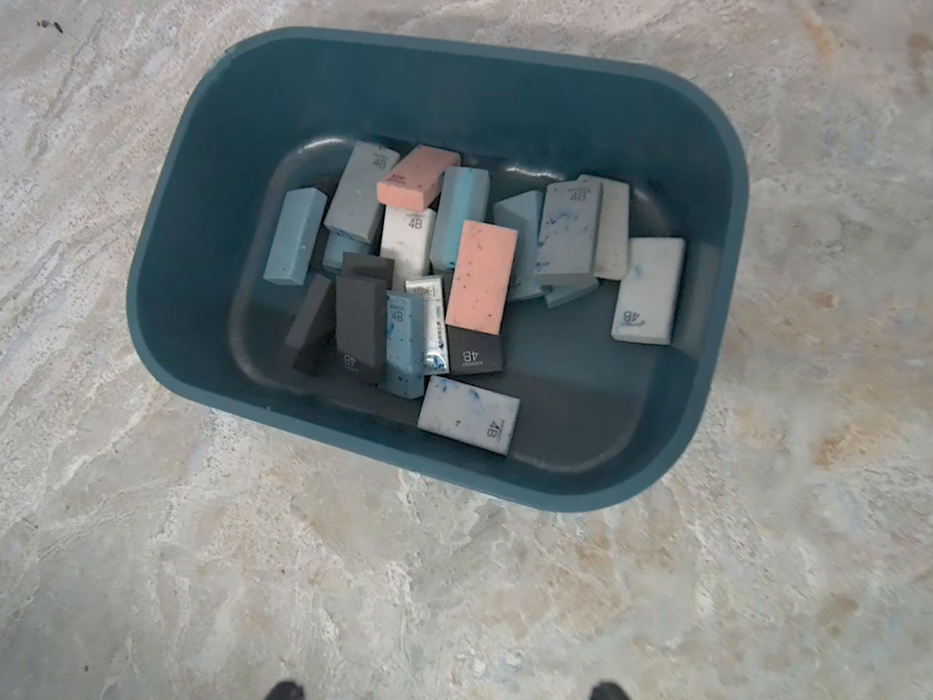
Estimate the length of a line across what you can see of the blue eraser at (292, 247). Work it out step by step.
True span ≈ 4.6 cm
Edges: (283, 283), (308, 187)
Span in the image = sqrt((308 - 283)^2 + (283 - 187)^2) = 99 px
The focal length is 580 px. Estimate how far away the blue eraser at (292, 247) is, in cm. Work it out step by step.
Distance = focal length * true span / span in the image = 580 * 4.6 / 99 = 26.9 cm
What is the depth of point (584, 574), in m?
0.26
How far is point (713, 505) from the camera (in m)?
0.25
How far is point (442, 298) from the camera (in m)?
0.27
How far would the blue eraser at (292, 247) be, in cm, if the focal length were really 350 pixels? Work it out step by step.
Distance = focal length * true span / span in the image = 350 * 4.6 / 99 = 16.3 cm
